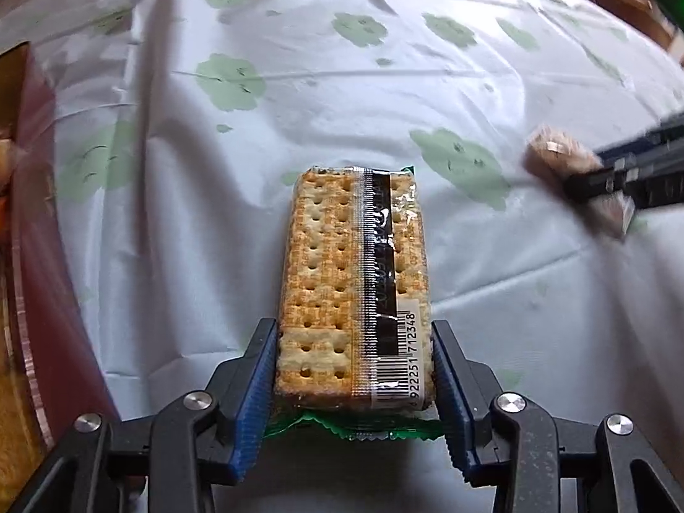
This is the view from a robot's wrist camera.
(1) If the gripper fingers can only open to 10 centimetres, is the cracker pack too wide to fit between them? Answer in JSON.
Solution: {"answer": false}
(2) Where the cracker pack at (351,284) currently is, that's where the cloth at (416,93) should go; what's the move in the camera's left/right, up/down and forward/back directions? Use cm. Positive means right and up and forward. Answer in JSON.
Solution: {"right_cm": -4.3, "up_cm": -10.8, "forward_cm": -12.3}
